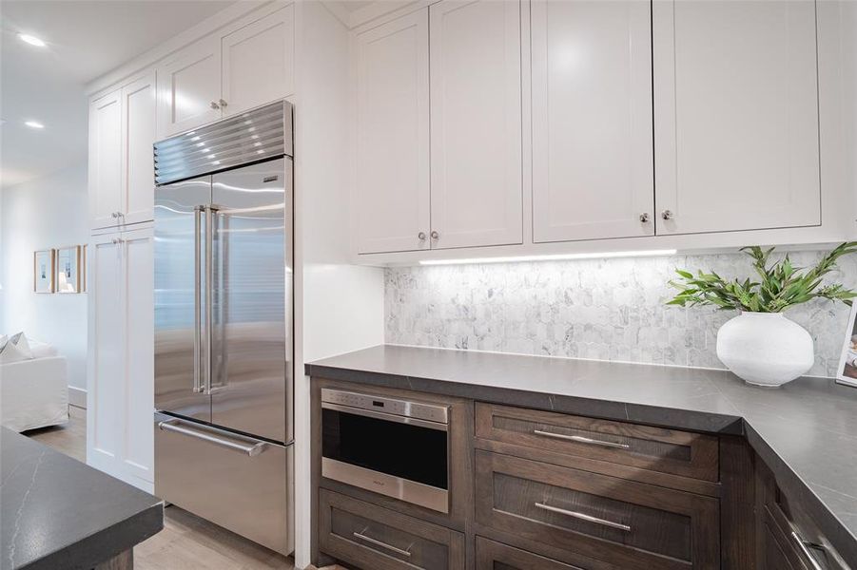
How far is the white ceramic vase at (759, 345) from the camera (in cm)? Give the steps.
Opposite edges: (715, 349), (814, 349)
Real size ~ 32.9 cm
Apparent size = 814 - 715 = 99 px
Focal length ~ 400 px
Distance = focal length * real size / apparent size = 400 * 32.9 / 99 = 132.9 cm
